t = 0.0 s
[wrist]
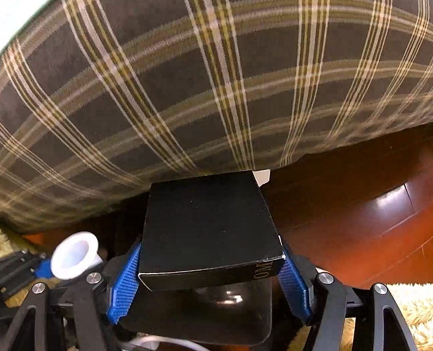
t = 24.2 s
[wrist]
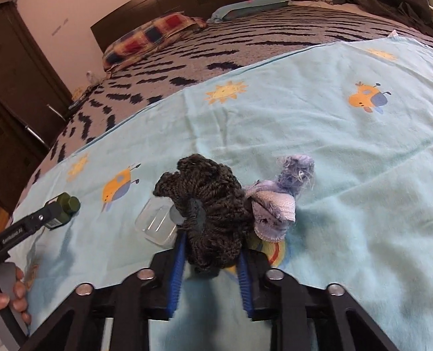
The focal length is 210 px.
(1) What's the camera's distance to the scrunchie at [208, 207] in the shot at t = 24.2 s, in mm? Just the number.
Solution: 101
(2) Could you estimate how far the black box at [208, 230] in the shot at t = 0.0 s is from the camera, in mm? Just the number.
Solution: 102
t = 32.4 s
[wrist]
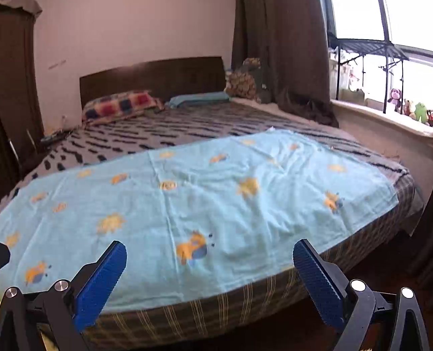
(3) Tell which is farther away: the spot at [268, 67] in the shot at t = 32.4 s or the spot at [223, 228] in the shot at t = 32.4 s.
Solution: spot at [268, 67] in the shot at t = 32.4 s
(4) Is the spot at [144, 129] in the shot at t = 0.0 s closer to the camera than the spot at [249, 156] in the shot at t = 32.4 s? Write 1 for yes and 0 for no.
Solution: 1
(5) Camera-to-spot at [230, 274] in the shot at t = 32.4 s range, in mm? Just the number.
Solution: 271
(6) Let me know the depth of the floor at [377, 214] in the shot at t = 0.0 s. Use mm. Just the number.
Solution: 362
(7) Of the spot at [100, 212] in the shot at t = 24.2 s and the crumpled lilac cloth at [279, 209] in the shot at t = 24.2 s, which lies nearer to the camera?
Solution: crumpled lilac cloth at [279, 209] in the shot at t = 24.2 s
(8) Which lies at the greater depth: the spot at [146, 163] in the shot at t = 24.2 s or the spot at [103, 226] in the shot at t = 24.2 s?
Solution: spot at [146, 163] in the shot at t = 24.2 s
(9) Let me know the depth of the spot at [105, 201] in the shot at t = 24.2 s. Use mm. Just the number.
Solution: 207
